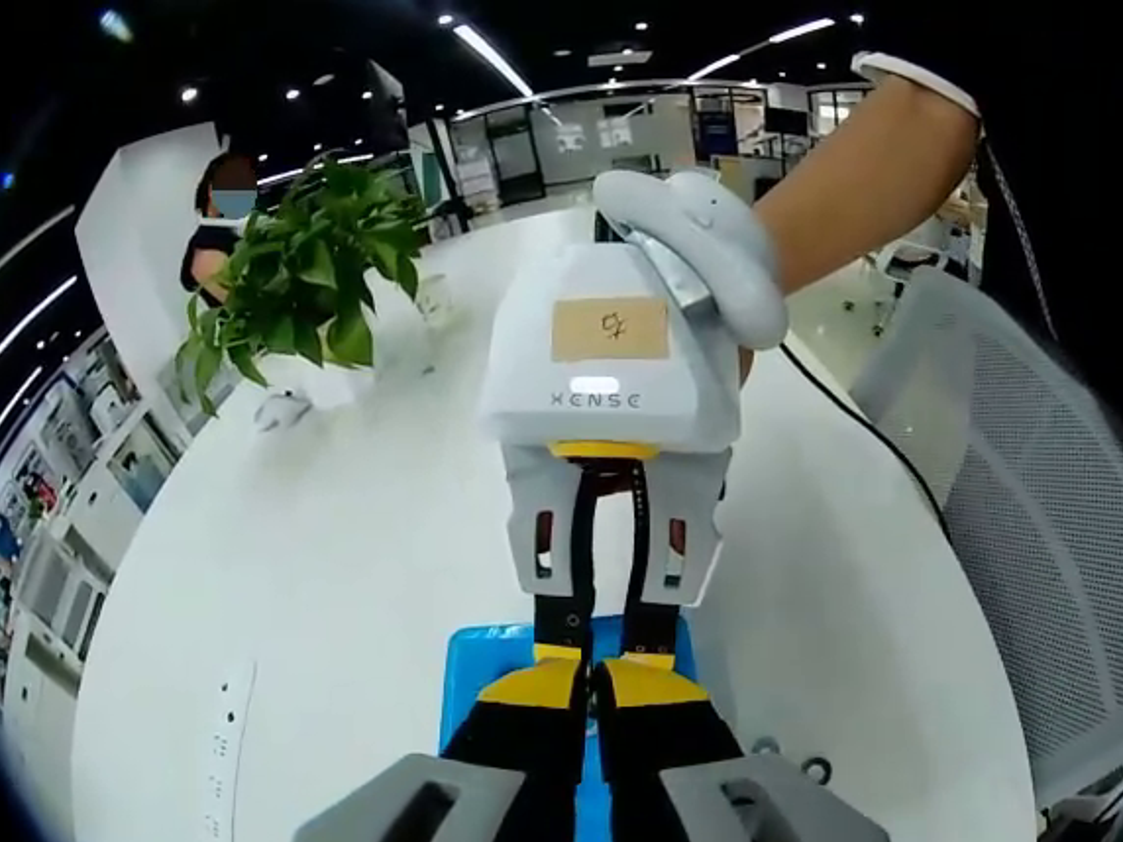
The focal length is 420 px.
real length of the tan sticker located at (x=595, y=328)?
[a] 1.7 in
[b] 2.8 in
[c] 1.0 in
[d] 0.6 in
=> [c]
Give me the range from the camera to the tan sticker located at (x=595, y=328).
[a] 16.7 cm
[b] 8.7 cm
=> [b]
